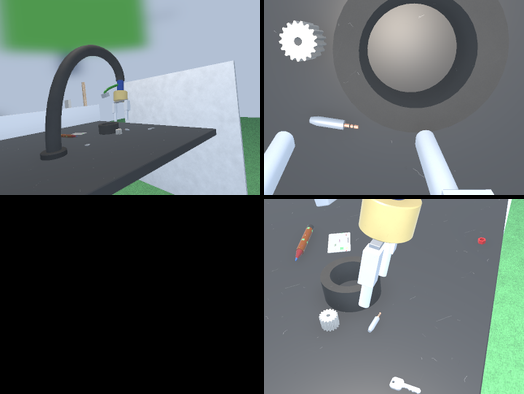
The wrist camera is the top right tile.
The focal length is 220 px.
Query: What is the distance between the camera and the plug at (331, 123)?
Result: About 197 mm.
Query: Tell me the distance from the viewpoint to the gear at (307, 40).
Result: Maybe 163 mm.
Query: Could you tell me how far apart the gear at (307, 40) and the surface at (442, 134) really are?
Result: Approximately 145 mm.
